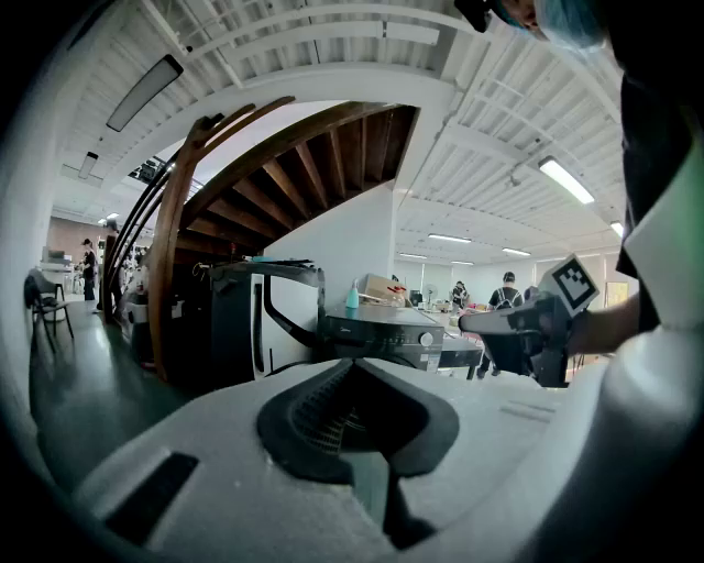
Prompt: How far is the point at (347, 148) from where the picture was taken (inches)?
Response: approx. 53.3 in

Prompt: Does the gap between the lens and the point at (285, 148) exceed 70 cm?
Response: yes

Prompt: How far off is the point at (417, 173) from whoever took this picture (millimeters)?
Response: approx. 1764 mm

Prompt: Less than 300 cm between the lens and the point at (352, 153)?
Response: yes

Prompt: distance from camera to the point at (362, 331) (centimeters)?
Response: approx. 74.7 cm

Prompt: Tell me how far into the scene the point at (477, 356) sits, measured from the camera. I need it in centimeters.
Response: approx. 109.5 cm

